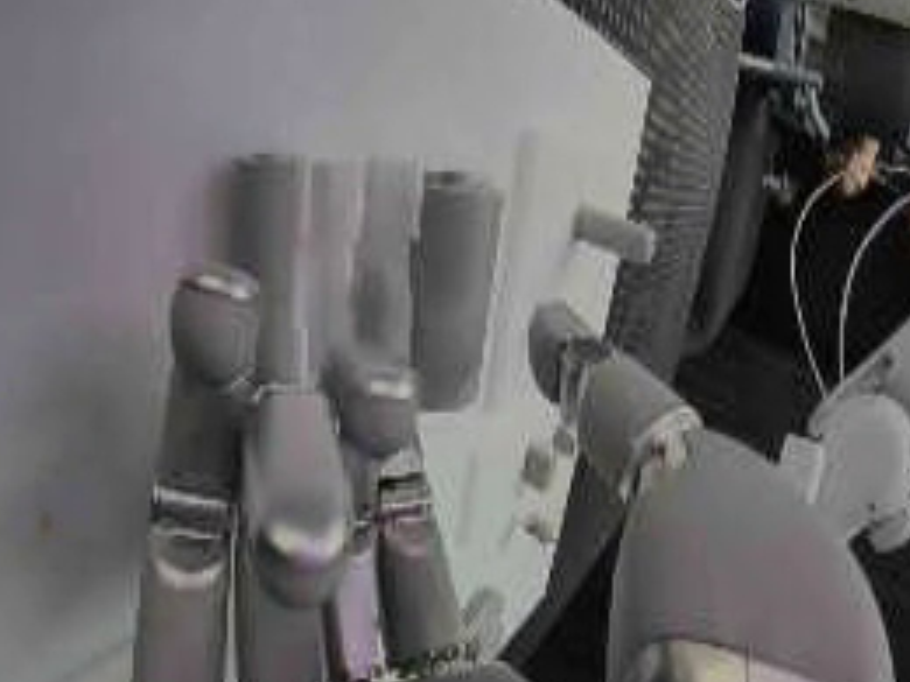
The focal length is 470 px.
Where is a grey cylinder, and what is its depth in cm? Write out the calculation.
Location: (456, 250)
Opposite edges: (414, 287), (491, 295)
Size in pixels = √((491 - 414)² + (295 - 287)²) = 77 px
Physical size ≈ 2.4 cm
Depth = focal length · physical size / size in pixels = 470 · 2.4 / 77 = 14.6 cm
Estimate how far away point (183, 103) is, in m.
0.09
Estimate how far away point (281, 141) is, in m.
0.11
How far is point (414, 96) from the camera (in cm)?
13.8
